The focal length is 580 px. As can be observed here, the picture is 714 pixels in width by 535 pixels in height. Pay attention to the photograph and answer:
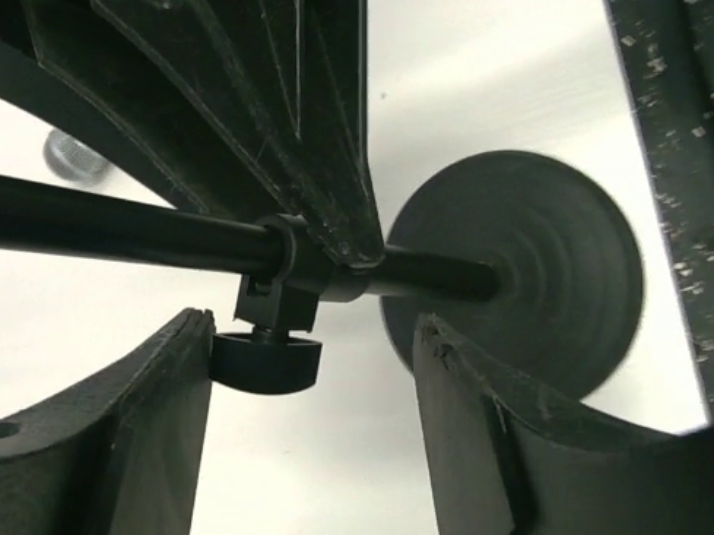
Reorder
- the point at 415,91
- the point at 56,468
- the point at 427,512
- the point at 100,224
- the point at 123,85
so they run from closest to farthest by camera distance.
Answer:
the point at 56,468 → the point at 100,224 → the point at 123,85 → the point at 427,512 → the point at 415,91

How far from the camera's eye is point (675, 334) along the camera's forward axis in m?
0.321

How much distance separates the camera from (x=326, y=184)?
5.33 inches

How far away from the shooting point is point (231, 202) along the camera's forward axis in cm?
14.8

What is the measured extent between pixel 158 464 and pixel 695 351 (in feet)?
1.024

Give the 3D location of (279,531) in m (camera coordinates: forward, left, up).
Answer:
(0.397, 0.054, -0.182)

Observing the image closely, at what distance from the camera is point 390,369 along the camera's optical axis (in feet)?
1.250

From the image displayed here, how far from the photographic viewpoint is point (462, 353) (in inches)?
4.44

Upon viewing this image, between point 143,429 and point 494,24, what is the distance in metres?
0.370

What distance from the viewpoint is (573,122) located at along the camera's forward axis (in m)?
0.356

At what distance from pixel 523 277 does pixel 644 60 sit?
20.1 cm

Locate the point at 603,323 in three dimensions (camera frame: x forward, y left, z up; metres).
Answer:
(0.221, -0.093, -0.021)

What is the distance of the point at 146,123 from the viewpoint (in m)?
0.136

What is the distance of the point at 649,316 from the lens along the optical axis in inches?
12.90

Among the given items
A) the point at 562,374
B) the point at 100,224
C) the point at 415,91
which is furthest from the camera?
the point at 415,91

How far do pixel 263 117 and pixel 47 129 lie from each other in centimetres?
52.1

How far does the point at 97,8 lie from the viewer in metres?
0.108

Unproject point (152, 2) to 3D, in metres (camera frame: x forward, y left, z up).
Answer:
(0.106, 0.039, 0.051)

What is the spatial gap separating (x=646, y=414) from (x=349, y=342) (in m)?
0.181

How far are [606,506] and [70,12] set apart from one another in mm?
139

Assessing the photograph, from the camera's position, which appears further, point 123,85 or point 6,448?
point 123,85

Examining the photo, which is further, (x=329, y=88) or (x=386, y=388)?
(x=386, y=388)

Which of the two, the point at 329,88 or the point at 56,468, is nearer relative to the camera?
the point at 56,468
